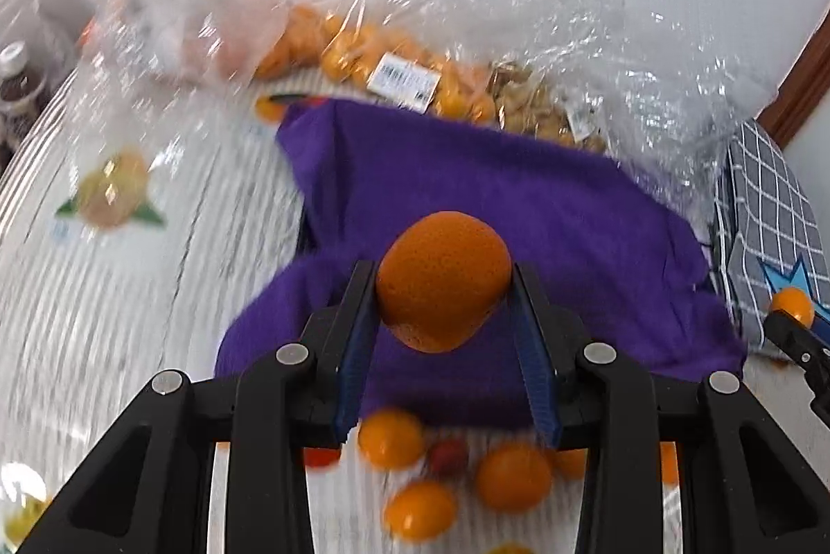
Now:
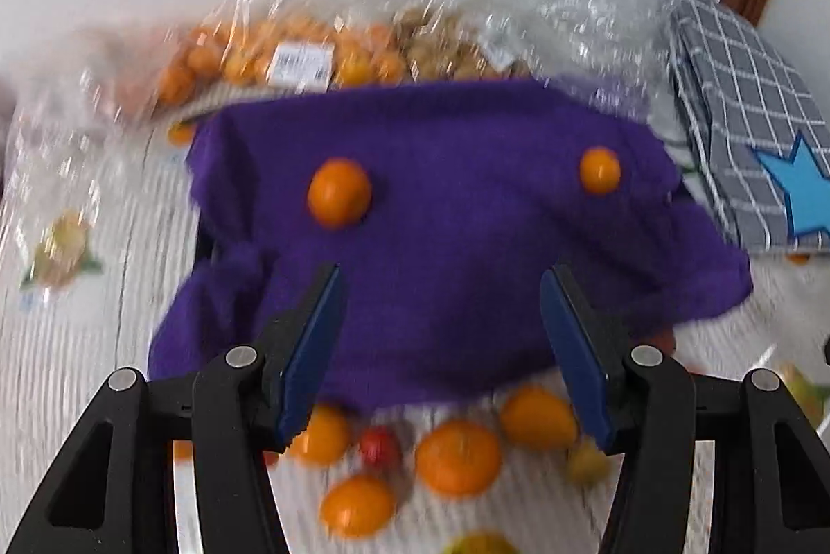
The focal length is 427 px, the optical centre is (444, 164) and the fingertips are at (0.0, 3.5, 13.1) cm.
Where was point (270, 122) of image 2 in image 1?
[374, 128]
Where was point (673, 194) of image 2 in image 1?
[698, 286]
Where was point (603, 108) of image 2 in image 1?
[657, 197]
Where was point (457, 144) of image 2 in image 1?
[534, 196]
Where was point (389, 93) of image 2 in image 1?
[478, 133]
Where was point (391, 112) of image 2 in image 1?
[484, 153]
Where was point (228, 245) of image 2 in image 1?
[323, 236]
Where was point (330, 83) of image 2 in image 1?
[429, 107]
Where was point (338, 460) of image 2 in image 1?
[411, 466]
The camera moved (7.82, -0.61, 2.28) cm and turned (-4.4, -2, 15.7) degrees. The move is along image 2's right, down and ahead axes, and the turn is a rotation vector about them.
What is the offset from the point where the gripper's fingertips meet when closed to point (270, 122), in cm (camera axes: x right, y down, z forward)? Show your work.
Same point in image 1: (374, 128)
Lens distortion: too large to triangulate
Estimated depth ≈ 29.7 cm
Right of the camera ≈ -12.9 cm
Down from the camera ≈ -3.1 cm
Offset = (right, down, depth) − fingertips = (-12.9, -3.1, 29.7) − (0.0, 3.5, 13.1) = (-12.9, -6.6, 16.6) cm
Between the fingers? no
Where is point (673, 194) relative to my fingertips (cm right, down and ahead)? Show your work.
Same point in image 1: (698, 286)
Lens distortion: too large to triangulate
Estimated depth ≈ 28.8 cm
Right of the camera ≈ 17.2 cm
Down from the camera ≈ 2.3 cm
Offset = (right, down, depth) − fingertips = (17.2, 2.3, 28.8) − (0.0, 3.5, 13.1) = (17.2, -1.2, 15.7) cm
Between the fingers? no
